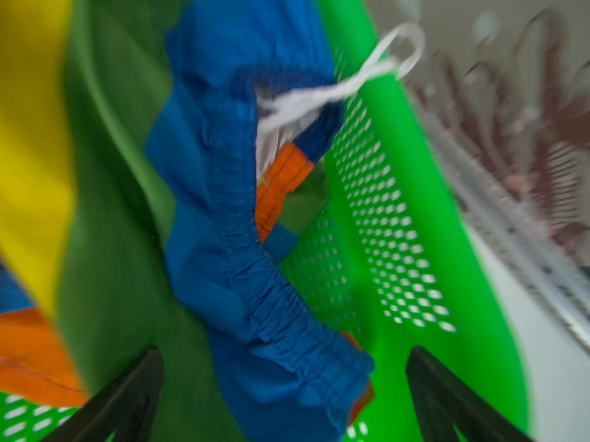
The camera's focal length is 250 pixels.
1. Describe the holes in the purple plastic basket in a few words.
The basket is green, with small holes.
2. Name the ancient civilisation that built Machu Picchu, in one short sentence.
The Inca built Machu Picchu.
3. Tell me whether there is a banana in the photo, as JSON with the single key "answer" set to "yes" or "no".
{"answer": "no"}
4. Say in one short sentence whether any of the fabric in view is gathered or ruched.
Yes, some of the blue fabric is gathered.
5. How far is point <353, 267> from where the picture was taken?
8.2 inches or so.
